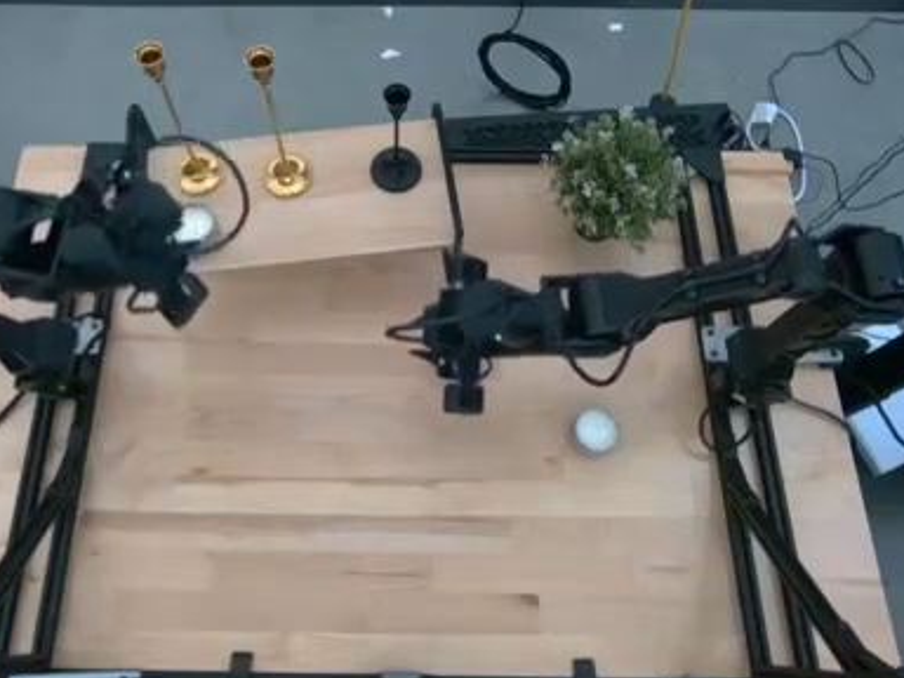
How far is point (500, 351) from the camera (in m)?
0.800
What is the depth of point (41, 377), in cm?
90.8
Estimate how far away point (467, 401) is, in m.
0.820
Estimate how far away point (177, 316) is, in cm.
74.3
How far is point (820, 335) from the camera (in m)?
0.785
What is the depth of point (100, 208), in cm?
76.3
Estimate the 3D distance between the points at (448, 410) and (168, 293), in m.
0.319
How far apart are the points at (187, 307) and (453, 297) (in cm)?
29.3
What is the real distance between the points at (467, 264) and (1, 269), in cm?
47.1
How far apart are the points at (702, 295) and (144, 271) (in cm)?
50.1
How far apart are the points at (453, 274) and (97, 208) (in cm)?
38.5
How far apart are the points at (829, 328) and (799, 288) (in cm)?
15.2
